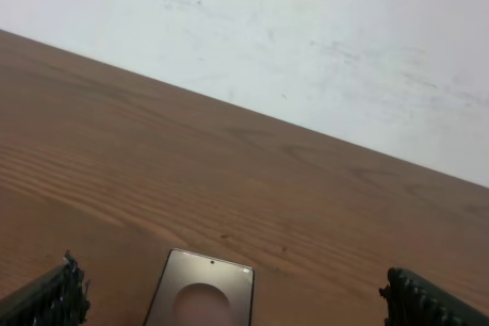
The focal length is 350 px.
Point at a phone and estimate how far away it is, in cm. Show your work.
Location: (197, 322)
Endpoints: (151, 302), (251, 311)
Apparent size = √((251 − 151)² + (311 − 302)²) = 100 px
Physical size ≈ 7.7 cm
Depth = focal length × physical size ÷ apparent size = 350 × 7.7 ÷ 100 = 26.9 cm
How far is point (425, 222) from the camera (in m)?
0.47
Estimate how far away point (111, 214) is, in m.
0.32
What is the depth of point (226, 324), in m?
0.26
